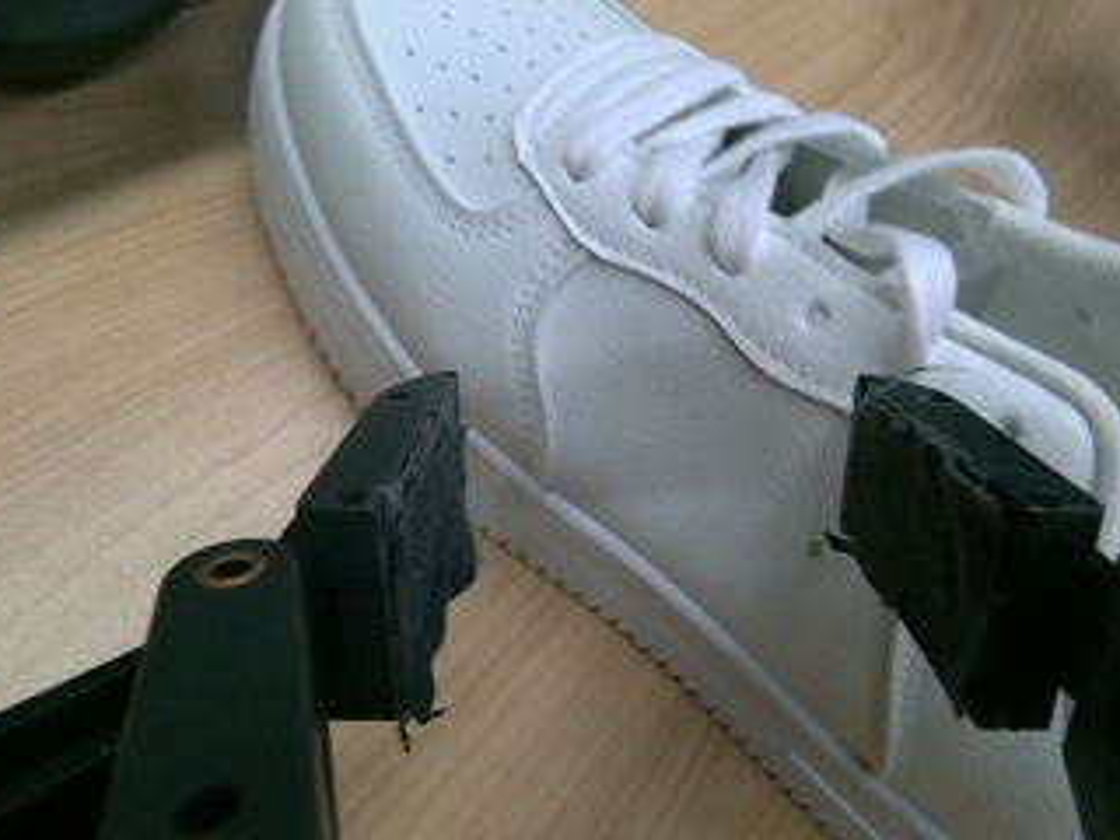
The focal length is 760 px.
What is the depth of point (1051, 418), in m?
0.092
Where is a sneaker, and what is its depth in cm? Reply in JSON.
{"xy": [572, 222], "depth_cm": 13.3}
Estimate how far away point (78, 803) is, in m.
0.061
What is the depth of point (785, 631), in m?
0.135
